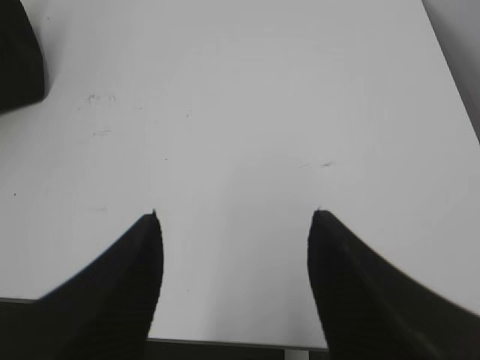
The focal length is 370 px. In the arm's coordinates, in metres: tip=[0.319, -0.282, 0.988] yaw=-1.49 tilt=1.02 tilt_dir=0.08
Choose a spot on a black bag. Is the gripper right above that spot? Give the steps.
Black bag: pixel (19, 61)
Where the gripper would land: (233, 345)
Error right in the picture ≈ -0.228 m
Error up in the picture ≈ 0.271 m
Picture right, in the arm's axes = (cos(yaw), sin(yaw)) = (cos(-1.49), sin(-1.49)) = (0.081, -0.997)
Picture up, in the arm's axes = (-sin(yaw), cos(yaw)) = (0.997, 0.081)
Move = error right * picture right + error up * picture up = -0.228 * (0.081, -0.997) + 0.271 * (0.997, 0.081) = (0.252, 0.249) m
Goal = tip + move = (0.319, -0.282) + (0.252, 0.249) = (0.571, -0.033) m
Distance to move = sqrt(0.252^2 + 0.249^2) = 0.354 m
Lined up (within 0.02 m)? 0.354 >= 0.02, so no
